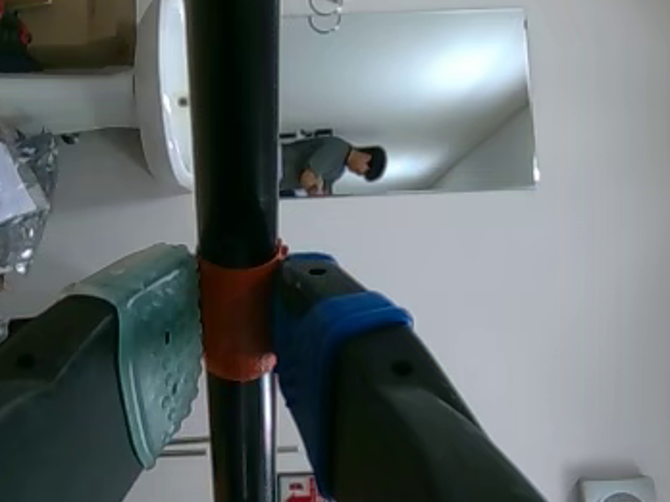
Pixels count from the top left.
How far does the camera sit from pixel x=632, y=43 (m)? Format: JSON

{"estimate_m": 2.45}

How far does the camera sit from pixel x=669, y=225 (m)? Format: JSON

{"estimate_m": 2.41}

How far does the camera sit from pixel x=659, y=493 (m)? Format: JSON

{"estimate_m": 2.35}

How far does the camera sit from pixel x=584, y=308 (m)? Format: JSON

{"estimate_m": 2.39}

